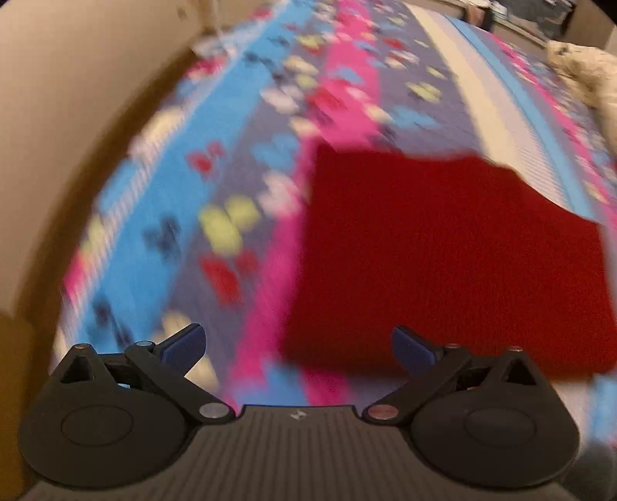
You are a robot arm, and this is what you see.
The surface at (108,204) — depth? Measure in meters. Approximately 0.335 meters.
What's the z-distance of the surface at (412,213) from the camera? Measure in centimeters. 32.5 centimeters or so.
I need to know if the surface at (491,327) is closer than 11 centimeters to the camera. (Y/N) N
